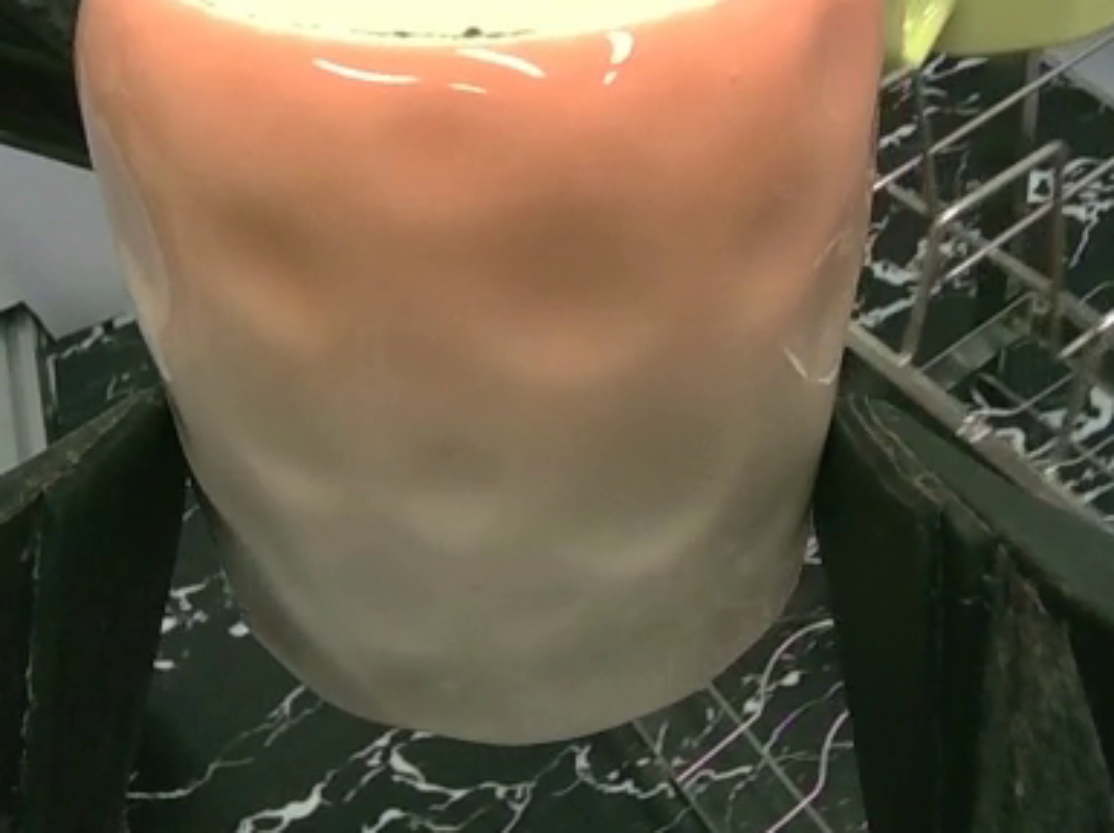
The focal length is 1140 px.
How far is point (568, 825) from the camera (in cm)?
49.3
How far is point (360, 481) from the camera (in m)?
0.106
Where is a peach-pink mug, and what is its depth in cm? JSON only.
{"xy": [481, 82], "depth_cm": 8.4}
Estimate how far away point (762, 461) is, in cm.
11.5
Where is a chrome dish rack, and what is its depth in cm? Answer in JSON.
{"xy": [1034, 357], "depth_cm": 62.0}
